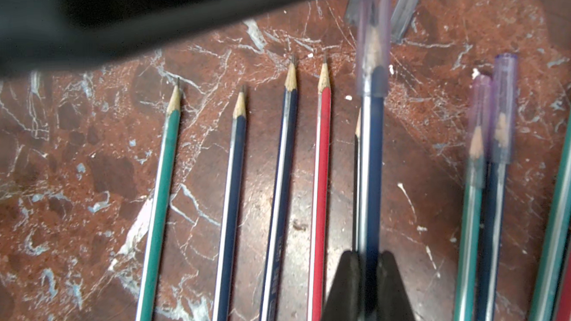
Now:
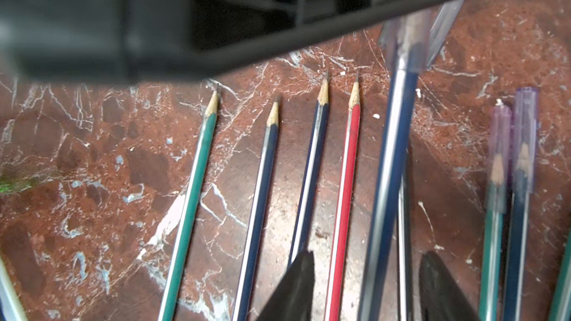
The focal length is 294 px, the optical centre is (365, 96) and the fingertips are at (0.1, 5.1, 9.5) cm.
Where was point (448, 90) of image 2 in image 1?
[422, 63]
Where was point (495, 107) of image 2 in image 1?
[473, 78]
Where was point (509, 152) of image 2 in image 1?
[489, 123]
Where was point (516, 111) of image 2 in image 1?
[494, 80]
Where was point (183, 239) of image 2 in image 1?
[154, 245]
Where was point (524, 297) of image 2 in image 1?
[510, 271]
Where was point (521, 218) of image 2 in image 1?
[496, 191]
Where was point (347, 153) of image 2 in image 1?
[319, 140]
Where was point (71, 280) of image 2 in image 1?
[41, 298]
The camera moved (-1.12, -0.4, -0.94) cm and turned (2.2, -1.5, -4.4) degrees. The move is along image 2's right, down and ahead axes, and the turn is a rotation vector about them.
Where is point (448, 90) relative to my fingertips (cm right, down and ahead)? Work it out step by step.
In image 1: (422, 63)
Lens distortion: small
With the camera's turn undone = (422, 63) rotated by (-2.2, 1.5, 4.4) degrees = (432, 79)
Shift in x = 432 - 448 = -16 px
Pixels from centre = 432 - 365 = 67 px
Depth = (focal length * move right - pixels from centre * move ahead) / shift = (294 * (-1.12) - 67 * (-0.94)) / (-16) = (-329.28 - (-62.98)) / (-16) = -266.3 / (-16) = 16.6 cm
Right of the camera = (x - centre x) * depth / focal length = (448 - 365) * 16.6 / 294 = 4.7 cm
Down from the camera = (y - centre y) * depth / focal length = (90 - 96) * 16.6 / 294 = -0.3 cm
Offset = (right, down, depth) - fingertips = (4.7, -0.3, 16.6) - (0.1, 5.1, 9.5) = (4.6, -5.4, 7.1) cm
Between the fingers? no
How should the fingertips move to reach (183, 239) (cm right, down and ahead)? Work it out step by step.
In image 1: (154, 245)
Lens distortion: small
With the camera's turn undone = (154, 245) rotated by (-2.2, 1.5, 4.4) degrees = (150, 240)
Shift in x = 150 - 183 = -33 px
Pixels from centre = 150 - 365 = -215 px
Depth = (focal length * move right - pixels from centre * move ahead) / shift = (294 * (-1.12) - (-215) * (-0.94)) / (-33) = (-329.28 - 202.1) / (-33) = -531.38 / (-33) = 16.1 cm
Right of the camera ≈ -10.0 cm
Down from the camera ≈ 7.3 cm
Offset = (right, down, depth) - fingertips = (-10.0, 7.3, 16.1) - (0.1, 5.1, 9.5) = (-10.1, 2.2, 6.6) cm
Between the fingers? no
